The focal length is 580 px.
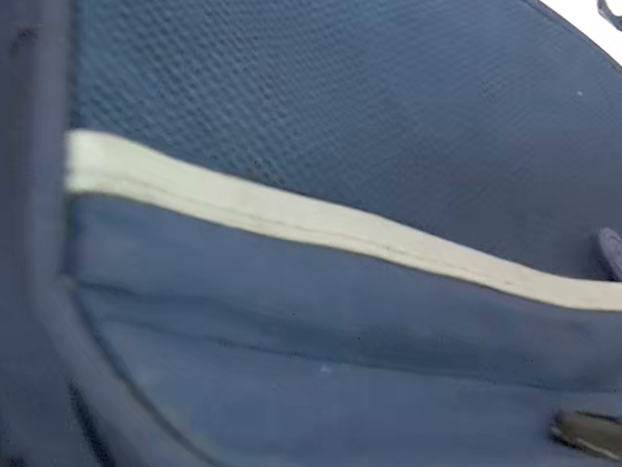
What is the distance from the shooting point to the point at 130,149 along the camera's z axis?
0.097 metres

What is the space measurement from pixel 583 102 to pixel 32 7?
0.510ft

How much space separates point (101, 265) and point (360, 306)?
1.66 inches

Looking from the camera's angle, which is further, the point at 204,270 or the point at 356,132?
the point at 356,132

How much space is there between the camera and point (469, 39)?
159mm

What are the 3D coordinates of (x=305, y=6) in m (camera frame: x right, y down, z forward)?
(0.000, -0.045, 0.131)

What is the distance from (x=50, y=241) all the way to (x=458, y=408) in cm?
7.1

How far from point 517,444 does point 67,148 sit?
3.40 inches

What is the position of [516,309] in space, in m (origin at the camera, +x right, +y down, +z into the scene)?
(0.047, 0.016, 0.124)

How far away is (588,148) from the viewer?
17.7cm

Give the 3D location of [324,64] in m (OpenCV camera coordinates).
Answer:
(0.004, -0.033, 0.129)

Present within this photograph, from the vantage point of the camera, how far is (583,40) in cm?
19.6

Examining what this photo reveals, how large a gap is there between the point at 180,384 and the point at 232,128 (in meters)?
0.045

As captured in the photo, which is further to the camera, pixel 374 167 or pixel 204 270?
pixel 374 167

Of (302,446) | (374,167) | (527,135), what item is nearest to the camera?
(302,446)

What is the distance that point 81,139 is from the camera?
0.094 meters

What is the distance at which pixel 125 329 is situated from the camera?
0.280ft

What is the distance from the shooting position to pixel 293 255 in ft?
0.335

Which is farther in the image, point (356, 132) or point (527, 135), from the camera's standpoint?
point (527, 135)

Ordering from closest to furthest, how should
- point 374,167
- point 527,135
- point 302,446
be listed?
point 302,446 < point 374,167 < point 527,135

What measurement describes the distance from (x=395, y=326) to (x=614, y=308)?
73 millimetres

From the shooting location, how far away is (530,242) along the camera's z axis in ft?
0.479

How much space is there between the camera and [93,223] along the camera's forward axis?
3.48 inches
